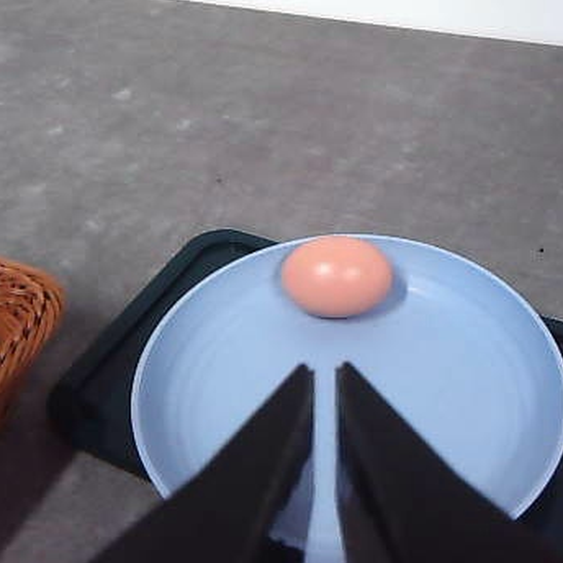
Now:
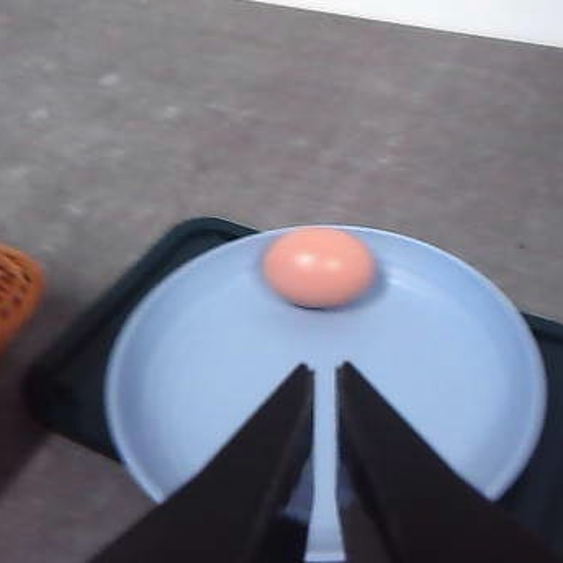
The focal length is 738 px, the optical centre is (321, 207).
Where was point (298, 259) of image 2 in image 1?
[317, 269]
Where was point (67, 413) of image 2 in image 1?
[93, 430]
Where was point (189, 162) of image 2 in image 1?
[204, 175]
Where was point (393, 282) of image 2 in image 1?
[413, 290]
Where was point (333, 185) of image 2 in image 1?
[349, 193]
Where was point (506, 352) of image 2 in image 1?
[531, 359]
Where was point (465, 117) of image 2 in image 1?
[480, 120]
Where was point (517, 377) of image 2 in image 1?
[544, 384]
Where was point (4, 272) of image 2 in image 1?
[24, 291]
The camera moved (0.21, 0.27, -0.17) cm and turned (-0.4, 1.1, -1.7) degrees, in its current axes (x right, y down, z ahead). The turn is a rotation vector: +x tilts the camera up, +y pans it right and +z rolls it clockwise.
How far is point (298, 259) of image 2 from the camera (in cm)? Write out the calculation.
Match in image 1: (317, 269)
Lens distortion: small
Corrected for the turn = (317, 269) rotated by (0.4, -1.1, 1.7) degrees = (301, 263)
Shift in y = 263 − 259 = 4 px, too small to triangulate
Depth ≈ 38.5 cm
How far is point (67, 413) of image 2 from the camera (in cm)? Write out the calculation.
Match in image 1: (93, 430)
Lens distortion: small
Corrected for the turn = (93, 430) rotated by (0.4, -1.1, 1.7) degrees = (71, 419)
Shift in y = 419 − 413 = 6 px, too small to triangulate
Depth ≈ 35.6 cm
